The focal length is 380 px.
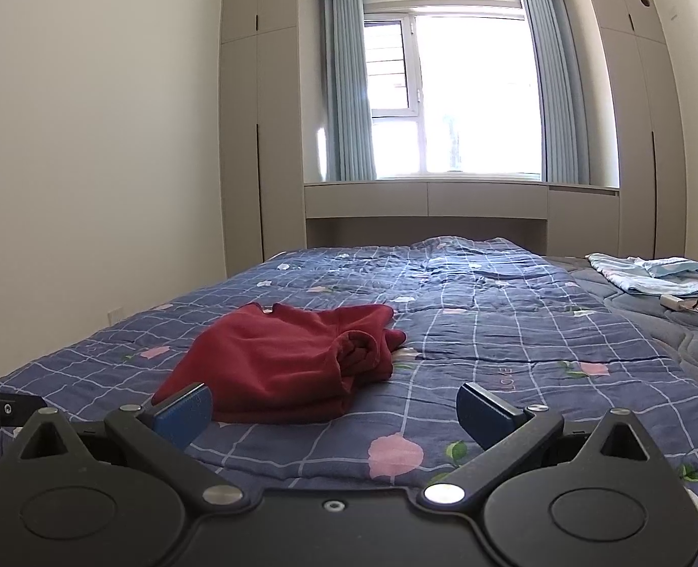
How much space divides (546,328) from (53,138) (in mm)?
1648

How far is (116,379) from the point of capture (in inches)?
16.02

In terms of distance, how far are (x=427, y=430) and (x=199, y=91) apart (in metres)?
2.290

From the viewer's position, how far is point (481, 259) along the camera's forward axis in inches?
47.07

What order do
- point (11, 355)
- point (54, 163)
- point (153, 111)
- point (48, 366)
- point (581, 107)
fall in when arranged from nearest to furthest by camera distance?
point (48, 366) < point (11, 355) < point (54, 163) < point (153, 111) < point (581, 107)

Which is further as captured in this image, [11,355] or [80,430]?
[11,355]

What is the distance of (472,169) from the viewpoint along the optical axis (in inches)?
96.12

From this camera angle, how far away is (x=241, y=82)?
6.872 feet

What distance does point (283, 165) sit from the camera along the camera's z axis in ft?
7.045

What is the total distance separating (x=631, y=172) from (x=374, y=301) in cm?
196.8

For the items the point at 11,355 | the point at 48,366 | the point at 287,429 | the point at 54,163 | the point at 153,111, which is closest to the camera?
the point at 287,429

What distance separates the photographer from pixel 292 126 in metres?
2.088

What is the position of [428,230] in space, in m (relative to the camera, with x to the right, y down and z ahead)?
(0.467, -0.310, 2.179)

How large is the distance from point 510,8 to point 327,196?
2.079 meters

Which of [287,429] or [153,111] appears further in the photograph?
[153,111]

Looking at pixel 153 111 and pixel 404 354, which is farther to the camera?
pixel 153 111

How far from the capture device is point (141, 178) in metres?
1.568

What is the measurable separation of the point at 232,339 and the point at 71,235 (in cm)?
124.7

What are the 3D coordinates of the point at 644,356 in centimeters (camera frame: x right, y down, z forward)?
(40.7, 9.5, 39.6)

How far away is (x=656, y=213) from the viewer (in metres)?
1.687

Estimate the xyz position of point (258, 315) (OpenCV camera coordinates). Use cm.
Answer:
(-13.4, 4.7, 55.1)

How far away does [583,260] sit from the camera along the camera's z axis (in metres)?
1.401

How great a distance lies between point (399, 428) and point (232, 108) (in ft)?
7.688
